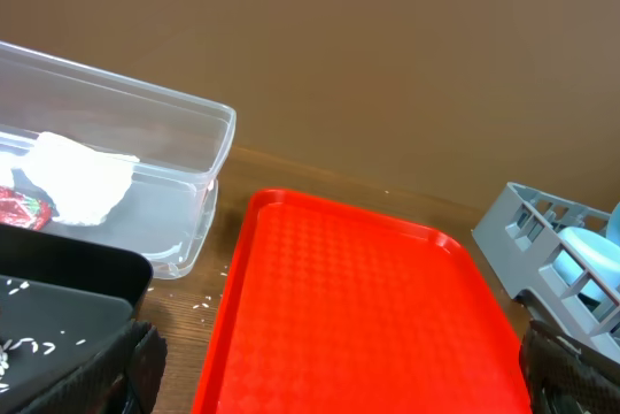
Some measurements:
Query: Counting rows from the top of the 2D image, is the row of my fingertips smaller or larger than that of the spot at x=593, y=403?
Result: smaller
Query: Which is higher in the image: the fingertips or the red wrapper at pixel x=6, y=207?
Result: the red wrapper at pixel x=6, y=207
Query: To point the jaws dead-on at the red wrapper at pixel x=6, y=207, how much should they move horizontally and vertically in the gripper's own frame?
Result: left: 27.4 centimetres / down: 5.9 centimetres
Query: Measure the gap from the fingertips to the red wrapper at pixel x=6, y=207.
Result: 34.3 centimetres
